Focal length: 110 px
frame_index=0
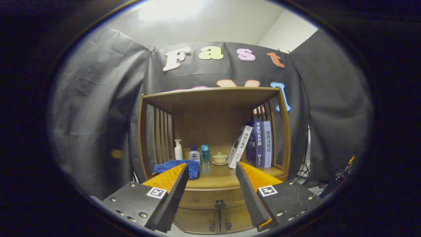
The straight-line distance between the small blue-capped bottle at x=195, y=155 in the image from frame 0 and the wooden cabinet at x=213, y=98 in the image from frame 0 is 37.4 cm.
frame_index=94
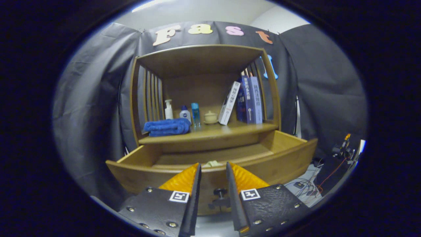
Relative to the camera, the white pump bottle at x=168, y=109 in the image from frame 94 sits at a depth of 56.9 cm.
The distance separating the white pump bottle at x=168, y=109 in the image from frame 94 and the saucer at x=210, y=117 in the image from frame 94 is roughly 24.4 cm.
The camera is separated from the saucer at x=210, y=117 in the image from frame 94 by 57.2 cm.
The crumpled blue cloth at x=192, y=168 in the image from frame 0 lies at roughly 38.6 cm from the camera.
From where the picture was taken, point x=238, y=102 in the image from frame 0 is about 50.7 cm away.
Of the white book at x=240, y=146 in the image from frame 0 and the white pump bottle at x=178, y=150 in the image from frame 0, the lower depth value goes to the white book.
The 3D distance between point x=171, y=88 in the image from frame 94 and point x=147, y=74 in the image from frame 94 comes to 24.5 cm.
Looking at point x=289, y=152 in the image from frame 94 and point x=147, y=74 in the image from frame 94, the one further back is point x=147, y=74 in the image from frame 94.
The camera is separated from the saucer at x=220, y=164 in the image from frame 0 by 54.3 cm.
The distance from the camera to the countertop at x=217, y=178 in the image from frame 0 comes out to 37.6 cm.
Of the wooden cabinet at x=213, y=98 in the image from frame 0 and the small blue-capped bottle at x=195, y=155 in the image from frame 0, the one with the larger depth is the small blue-capped bottle.
